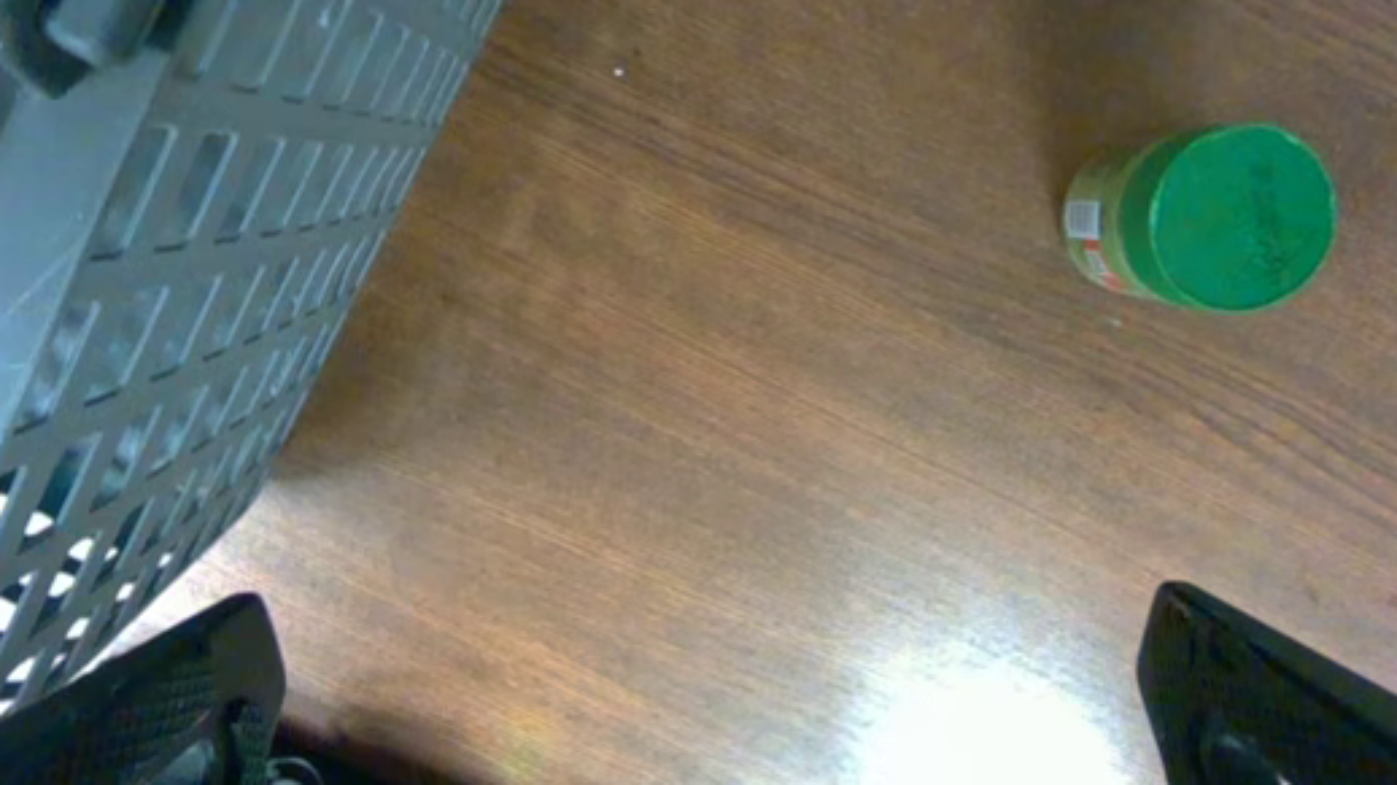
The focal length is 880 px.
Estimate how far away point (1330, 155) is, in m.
0.38
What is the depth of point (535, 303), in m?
0.40
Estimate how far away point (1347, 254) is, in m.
0.39
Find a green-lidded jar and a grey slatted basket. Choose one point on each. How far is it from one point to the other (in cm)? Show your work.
Green-lidded jar: at (1204, 217), depth ≈ 30.4 cm
Grey slatted basket: at (195, 187), depth ≈ 18.3 cm
Difference in the image plane ≈ 28.0 cm
Depth difference = 30.4 − 18.3 = 12.1 cm
Total distance = √(difference in the image plane² + depth difference²) = √(28.0² + 12.1²) = 30.5 cm
